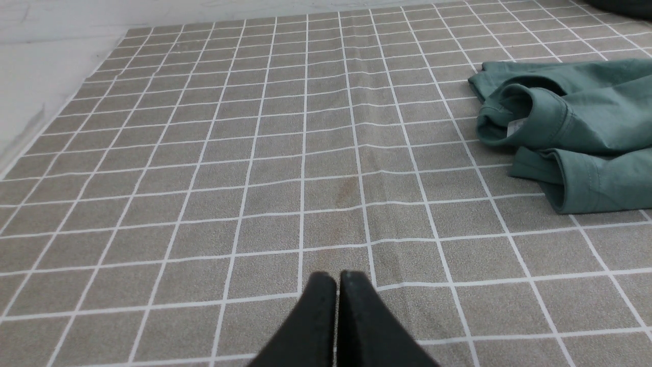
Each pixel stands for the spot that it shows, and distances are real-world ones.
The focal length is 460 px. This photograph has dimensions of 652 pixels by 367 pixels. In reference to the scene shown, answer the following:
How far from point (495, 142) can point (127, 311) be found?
11.58 inches

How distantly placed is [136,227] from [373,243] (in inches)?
7.09

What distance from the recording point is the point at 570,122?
332 mm

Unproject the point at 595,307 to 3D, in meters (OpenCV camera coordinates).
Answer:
(0.153, 0.068, 0.265)

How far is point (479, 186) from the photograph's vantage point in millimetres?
356

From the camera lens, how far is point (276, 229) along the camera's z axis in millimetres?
336

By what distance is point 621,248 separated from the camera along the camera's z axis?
0.297 metres

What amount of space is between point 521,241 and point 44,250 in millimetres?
338

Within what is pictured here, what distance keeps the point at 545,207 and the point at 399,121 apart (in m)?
0.162

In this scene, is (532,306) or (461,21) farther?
(461,21)

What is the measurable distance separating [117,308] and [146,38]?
0.515 metres

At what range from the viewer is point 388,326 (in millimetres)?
87

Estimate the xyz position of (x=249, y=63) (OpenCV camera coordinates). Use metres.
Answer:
(-0.099, -0.158, 0.582)

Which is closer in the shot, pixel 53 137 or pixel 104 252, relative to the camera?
pixel 104 252

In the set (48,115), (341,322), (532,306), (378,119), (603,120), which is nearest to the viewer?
(341,322)

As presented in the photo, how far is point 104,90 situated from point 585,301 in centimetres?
53.5

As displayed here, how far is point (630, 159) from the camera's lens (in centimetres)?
31.5

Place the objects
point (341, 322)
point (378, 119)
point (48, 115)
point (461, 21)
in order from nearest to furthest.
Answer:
1. point (341, 322)
2. point (378, 119)
3. point (48, 115)
4. point (461, 21)

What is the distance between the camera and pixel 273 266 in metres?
0.308

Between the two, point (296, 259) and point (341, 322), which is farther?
point (296, 259)

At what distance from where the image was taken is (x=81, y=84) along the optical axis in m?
0.576

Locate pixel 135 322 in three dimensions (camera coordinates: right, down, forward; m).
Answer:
(-0.117, 0.081, 0.281)

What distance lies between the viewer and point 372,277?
294 millimetres
